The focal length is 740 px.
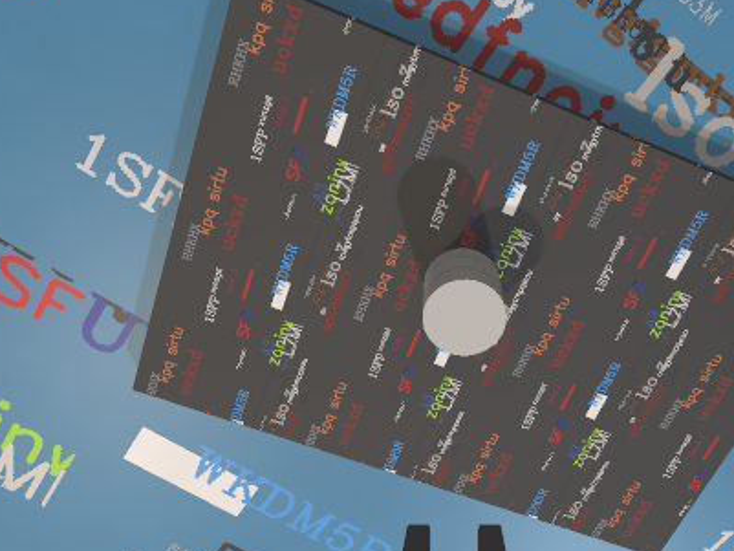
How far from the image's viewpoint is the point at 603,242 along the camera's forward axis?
24.2 cm

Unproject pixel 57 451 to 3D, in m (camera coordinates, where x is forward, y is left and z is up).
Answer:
(0.308, 0.123, -0.071)

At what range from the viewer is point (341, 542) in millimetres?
314

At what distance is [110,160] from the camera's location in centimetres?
26.0

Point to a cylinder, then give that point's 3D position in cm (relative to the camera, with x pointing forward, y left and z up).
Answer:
(464, 302), at (22.5, -3.0, -0.8)

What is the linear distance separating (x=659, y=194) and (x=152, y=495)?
23.1cm

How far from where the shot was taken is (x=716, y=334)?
0.250m

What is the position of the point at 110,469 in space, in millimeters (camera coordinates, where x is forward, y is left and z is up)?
(309, 103, -79)

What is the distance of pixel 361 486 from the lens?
0.302m

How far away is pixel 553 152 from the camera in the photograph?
233mm

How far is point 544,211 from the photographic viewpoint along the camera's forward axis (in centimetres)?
24.0

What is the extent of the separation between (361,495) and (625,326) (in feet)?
0.423

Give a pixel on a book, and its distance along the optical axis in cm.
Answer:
[573, 237], 24.2 cm

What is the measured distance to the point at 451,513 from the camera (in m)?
0.304
